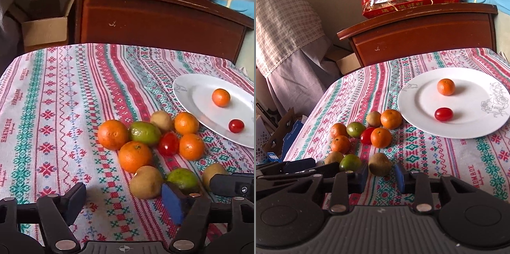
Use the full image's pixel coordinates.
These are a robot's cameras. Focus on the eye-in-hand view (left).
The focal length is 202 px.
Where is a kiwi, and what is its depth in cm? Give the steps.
Location: (146, 182)
Opposite edges: (142, 199), (150, 166)
Size in pixels = √((150 - 142)² + (199 - 166)²) = 34 px
Actual size ≈ 2.9 cm
Distance from the camera = focal length × actual size / size in pixels = 202 × 2.9 / 34 = 17.2 cm
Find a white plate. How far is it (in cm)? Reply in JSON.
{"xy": [202, 111], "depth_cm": 28.6}
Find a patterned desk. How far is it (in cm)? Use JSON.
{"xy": [49, 124], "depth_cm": 22.6}
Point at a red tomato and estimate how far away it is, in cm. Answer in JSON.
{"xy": [168, 144], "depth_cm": 21.1}
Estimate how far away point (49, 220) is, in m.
0.076
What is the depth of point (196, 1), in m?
0.355
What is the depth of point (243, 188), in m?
0.134
